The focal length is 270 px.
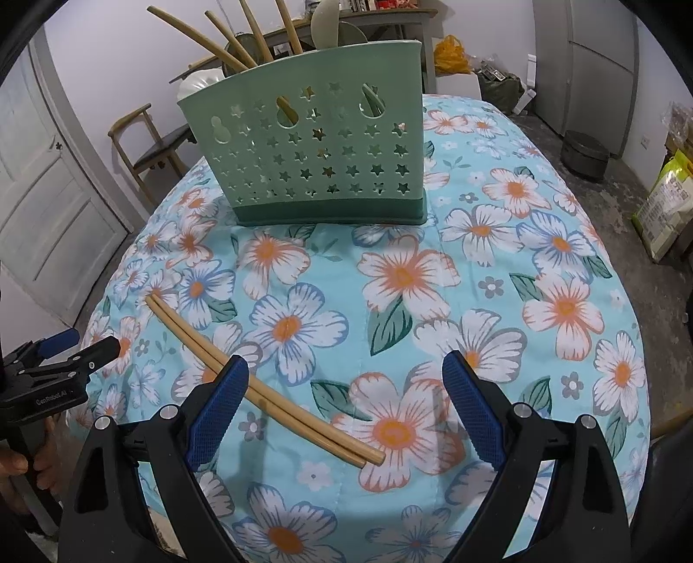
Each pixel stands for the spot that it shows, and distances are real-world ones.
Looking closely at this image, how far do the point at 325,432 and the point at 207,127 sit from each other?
226 millimetres

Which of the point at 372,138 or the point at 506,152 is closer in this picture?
the point at 372,138

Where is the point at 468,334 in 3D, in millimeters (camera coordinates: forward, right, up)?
(142, 73, -28)

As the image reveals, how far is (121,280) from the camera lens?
0.236m

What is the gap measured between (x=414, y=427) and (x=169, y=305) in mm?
212

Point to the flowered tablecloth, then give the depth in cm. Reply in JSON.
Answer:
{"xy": [498, 269], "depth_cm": 16.1}

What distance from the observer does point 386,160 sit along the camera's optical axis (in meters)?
0.170

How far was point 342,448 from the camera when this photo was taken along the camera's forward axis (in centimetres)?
11.7

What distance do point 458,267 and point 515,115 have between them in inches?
83.20

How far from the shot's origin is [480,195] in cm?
20.2

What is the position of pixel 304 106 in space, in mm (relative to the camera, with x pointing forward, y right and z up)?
(145, -25, 118)

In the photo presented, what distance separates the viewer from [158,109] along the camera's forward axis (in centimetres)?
113.5

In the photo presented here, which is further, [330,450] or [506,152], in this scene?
[506,152]

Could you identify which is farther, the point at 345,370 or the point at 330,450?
the point at 345,370

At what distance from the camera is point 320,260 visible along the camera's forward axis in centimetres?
19.2

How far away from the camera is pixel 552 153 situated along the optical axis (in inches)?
41.09

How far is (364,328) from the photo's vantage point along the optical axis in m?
0.157

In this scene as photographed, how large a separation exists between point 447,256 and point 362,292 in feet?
0.215
